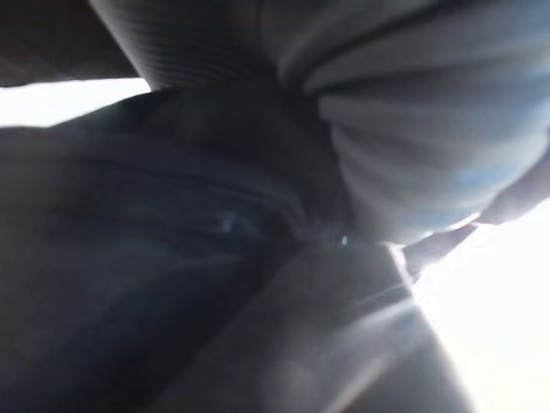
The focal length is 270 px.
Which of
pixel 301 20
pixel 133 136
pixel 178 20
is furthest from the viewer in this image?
pixel 178 20

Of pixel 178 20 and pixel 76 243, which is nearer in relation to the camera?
pixel 76 243

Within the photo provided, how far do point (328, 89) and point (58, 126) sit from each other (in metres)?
0.078

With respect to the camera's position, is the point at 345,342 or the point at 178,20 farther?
the point at 178,20

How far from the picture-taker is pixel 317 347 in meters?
0.066

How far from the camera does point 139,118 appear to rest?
8.3 cm

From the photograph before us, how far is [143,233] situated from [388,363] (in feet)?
0.239

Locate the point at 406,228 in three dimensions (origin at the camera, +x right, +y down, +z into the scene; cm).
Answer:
(3.8, 0.2, 8.1)

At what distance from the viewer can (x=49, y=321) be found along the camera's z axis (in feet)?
0.202

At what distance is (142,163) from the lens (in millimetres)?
81

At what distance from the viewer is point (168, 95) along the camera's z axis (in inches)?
3.34

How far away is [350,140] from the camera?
0.071m

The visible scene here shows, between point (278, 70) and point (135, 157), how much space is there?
4.9cm

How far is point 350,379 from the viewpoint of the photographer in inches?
2.50

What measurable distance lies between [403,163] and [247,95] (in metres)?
0.050

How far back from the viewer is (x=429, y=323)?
72 millimetres

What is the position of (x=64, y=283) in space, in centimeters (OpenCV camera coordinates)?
(-5.4, 1.5, 6.7)

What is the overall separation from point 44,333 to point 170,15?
0.425 ft

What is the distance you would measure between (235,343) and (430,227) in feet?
0.208

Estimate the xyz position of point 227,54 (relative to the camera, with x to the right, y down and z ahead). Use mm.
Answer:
(-17, -54, 86)

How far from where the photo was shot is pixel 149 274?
72 mm

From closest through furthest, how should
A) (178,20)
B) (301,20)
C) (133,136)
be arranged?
(301,20) < (133,136) < (178,20)

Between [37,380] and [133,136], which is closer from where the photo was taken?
[37,380]
